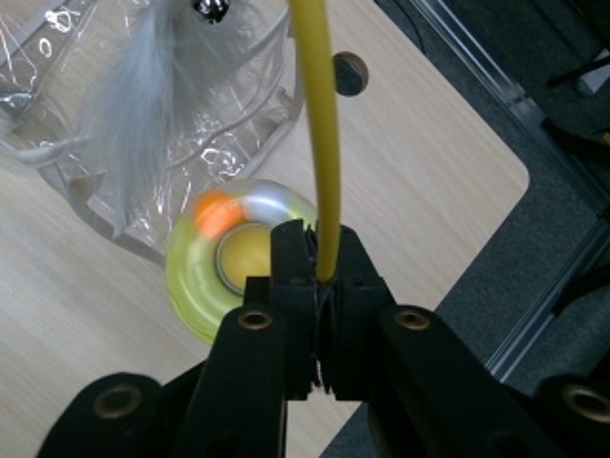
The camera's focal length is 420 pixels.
- which farther pixel x=519, y=48 or the feather seen at x=132, y=115: Pixel x=519, y=48
- deeper of the pouch seen at x=14, y=86 and pixel x=456, y=23: Pixel x=456, y=23
- pixel x=69, y=79 to pixel x=128, y=121 dist: 68 mm
- relative depth pixel x=69, y=79 wrt pixel x=214, y=415: 327 mm
- estimated depth of pixel x=128, y=121: 388 mm
- depth diff pixel x=199, y=180 - pixel x=422, y=390: 347 mm
- line length the feather seen at x=132, y=115 to pixel x=519, y=48: 1322 mm
